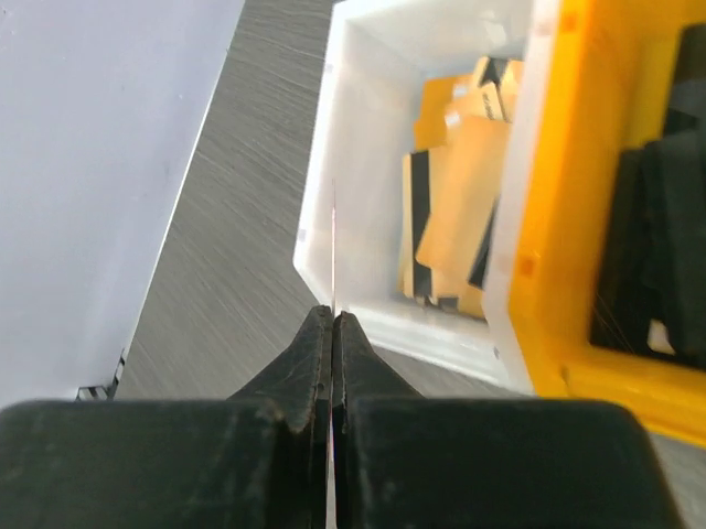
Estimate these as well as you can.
**Question:** What distance is point <278, 231> from the camera at?
**Answer:** 0.381 m.

**Question:** What's the camera's distance to point <428, 269>?
**Answer:** 0.269 m.

**Question:** what is distance of point <121, 86> to the camera
**Answer:** 0.471 m.

**Question:** Measure how much further back point <1, 198> is relative to point <515, 231>.
**Answer:** 0.275 m.

**Question:** Which of point <129, 115> and point <392, 270> is at the front, depth-wise?
**Answer:** Point <392, 270>.

**Question:** How far do you reckon point <392, 270> is from point <428, 269>?
**Answer:** 0.028 m.

**Question:** From point <515, 231>, how far is point <129, 115>?
**Answer:** 0.451 m.

